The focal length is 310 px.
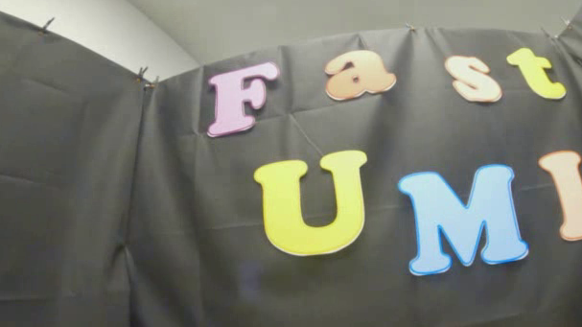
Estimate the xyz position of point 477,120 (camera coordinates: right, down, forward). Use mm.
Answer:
(619, -199, 898)

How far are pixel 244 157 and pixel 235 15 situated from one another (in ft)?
6.316

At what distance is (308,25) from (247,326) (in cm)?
253.5

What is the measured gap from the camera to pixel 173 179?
106.9 cm

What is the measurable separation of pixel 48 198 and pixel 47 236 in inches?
5.42

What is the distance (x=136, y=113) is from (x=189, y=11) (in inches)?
60.48

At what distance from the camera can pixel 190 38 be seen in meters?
2.496

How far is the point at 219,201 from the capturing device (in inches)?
38.53

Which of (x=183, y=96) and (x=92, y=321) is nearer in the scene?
(x=92, y=321)

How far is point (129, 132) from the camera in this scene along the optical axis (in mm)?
1188

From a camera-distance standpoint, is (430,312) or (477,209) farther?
(477,209)

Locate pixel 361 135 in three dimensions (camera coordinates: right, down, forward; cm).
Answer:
(22.6, -10.7, 97.2)

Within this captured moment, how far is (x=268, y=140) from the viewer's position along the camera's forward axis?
41.24 inches

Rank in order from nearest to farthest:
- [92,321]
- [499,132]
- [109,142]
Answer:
1. [92,321]
2. [499,132]
3. [109,142]

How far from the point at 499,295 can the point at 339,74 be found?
0.999m

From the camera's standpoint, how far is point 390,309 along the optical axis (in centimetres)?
72.5

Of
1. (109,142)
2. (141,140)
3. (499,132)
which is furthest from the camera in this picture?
(141,140)

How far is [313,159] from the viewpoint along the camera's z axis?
97.3 centimetres

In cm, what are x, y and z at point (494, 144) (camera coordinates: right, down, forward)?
(65.5, -10.9, 84.8)

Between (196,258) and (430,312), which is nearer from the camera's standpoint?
(430,312)

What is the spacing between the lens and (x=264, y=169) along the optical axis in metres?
0.994

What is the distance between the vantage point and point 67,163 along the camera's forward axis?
858 mm

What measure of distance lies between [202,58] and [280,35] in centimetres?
78.4
